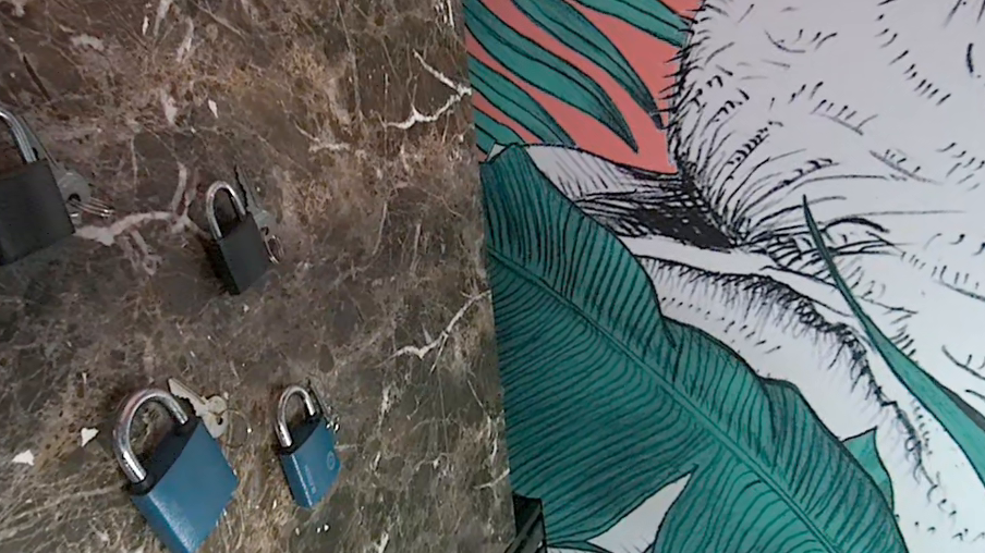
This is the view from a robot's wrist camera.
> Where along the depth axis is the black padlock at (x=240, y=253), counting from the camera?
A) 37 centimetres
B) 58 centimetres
A
